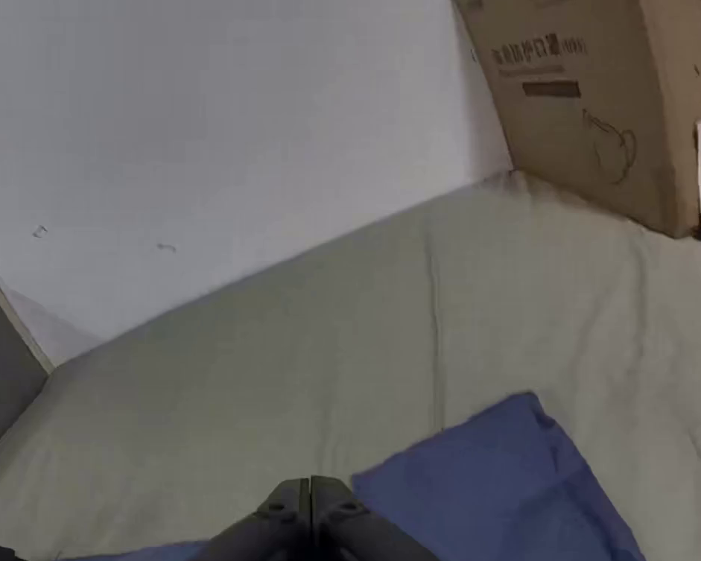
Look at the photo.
the point at [465, 93] depth estimate:
98.5 centimetres.
line length the point at [495, 198] to the point at [167, 28]:
86.7 centimetres.
further back: the point at [77, 352] or the point at [167, 28]:
The point at [77, 352].
